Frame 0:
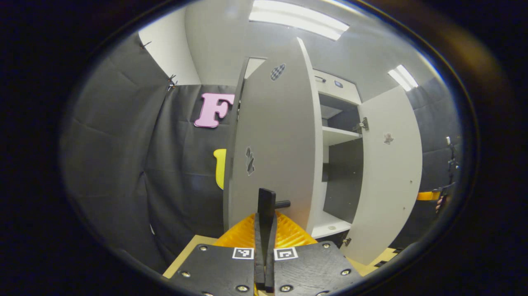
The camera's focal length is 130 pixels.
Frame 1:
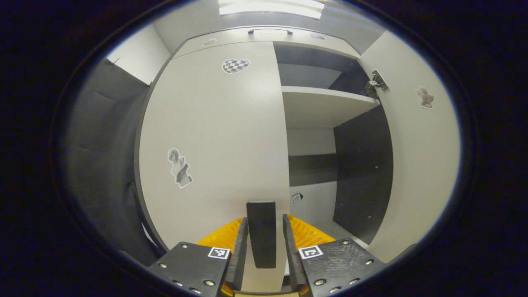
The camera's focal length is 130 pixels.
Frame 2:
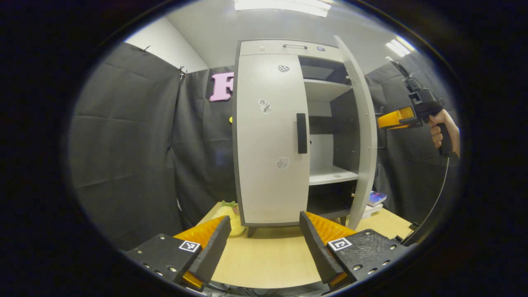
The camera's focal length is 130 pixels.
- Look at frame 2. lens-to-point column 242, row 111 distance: 44.2 centimeters
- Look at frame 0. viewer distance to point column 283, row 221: 10.8 centimeters
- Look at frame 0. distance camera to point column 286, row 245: 6.9 centimeters
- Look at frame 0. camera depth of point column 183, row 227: 49.4 centimeters
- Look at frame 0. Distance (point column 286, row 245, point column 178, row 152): 63.6 centimeters
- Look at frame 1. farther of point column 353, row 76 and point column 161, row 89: point column 353, row 76
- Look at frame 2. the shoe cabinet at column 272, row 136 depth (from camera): 44.9 centimeters
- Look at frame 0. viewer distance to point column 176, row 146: 54.0 centimeters
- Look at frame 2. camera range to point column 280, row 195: 46.7 centimeters
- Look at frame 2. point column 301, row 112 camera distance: 43.8 centimeters
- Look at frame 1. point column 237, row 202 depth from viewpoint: 15.8 centimeters
